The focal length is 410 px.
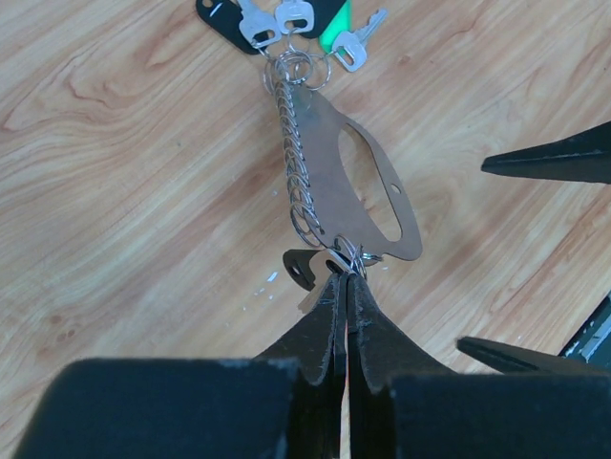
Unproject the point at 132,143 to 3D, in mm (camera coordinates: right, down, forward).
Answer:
(-102, -51, 257)

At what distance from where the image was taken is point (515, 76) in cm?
30.7

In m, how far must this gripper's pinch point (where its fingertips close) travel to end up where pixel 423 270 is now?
0.163

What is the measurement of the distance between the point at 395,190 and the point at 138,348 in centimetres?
19.4

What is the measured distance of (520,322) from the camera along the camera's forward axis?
311 millimetres

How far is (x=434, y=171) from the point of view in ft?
0.967

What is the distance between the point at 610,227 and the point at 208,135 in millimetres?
333

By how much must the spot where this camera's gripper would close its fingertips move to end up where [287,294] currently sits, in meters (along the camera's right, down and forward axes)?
(-0.026, 0.024, 0.128)

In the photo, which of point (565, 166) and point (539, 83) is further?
point (539, 83)

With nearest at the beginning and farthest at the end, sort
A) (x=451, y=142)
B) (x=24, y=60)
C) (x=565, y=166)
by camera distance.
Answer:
1. (x=565, y=166)
2. (x=24, y=60)
3. (x=451, y=142)

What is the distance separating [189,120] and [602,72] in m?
0.334

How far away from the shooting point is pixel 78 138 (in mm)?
252

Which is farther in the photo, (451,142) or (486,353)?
(451,142)

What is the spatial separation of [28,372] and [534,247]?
35.2 cm

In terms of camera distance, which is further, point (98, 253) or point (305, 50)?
point (305, 50)

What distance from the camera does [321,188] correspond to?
200 mm

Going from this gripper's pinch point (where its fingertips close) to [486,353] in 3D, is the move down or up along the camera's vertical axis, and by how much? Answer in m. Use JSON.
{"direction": "down", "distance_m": 0.038}

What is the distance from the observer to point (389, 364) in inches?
2.83

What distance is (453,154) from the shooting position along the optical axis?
298 millimetres

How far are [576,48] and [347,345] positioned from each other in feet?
1.180

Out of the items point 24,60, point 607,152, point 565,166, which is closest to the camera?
point 607,152

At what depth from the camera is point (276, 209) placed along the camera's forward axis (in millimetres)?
274

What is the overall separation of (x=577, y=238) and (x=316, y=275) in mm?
266

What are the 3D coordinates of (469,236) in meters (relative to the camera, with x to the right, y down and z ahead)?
(0.124, 0.005, 0.301)

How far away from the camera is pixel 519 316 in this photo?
0.311 m

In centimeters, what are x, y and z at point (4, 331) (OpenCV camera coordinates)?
(-16.7, 5.7, 24.7)

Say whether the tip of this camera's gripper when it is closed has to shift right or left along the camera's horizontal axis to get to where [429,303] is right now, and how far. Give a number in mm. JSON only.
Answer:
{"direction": "right", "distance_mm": 76}
